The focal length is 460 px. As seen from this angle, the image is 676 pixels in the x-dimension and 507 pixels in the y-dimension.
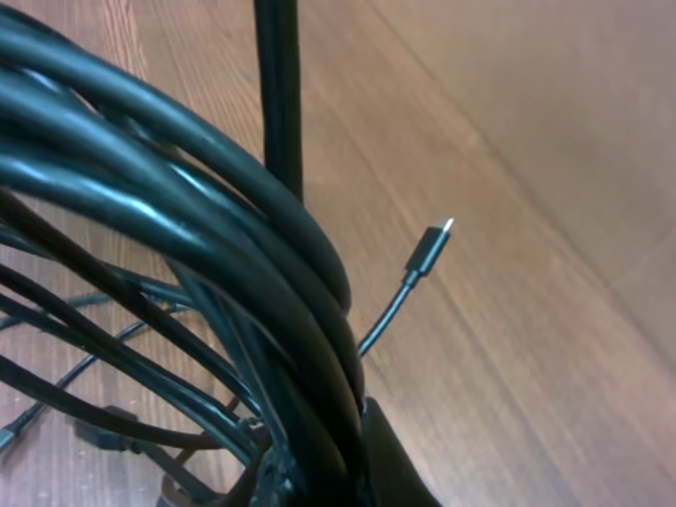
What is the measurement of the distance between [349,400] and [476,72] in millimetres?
582

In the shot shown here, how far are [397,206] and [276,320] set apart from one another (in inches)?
16.83

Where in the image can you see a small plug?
(431, 242)

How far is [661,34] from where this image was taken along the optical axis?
0.360m

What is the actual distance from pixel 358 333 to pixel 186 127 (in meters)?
0.334

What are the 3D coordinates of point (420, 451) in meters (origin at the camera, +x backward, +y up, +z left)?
(-0.331, -0.144, -0.060)

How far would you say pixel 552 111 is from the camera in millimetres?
473

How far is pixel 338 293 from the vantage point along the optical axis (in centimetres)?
7.7

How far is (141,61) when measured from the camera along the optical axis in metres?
0.590

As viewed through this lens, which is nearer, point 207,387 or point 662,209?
point 207,387

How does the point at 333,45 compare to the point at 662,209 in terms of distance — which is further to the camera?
the point at 333,45

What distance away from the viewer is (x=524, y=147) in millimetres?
519

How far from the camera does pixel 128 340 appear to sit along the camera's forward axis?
1.171 ft

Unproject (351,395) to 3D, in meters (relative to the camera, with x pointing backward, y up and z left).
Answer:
(-0.075, -0.023, -0.002)

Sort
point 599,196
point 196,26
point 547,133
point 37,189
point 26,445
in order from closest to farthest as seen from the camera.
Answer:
point 37,189 < point 26,445 < point 599,196 < point 547,133 < point 196,26

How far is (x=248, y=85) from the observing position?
1.913 ft

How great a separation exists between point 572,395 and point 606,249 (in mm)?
158

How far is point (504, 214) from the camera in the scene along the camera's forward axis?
1.622 feet
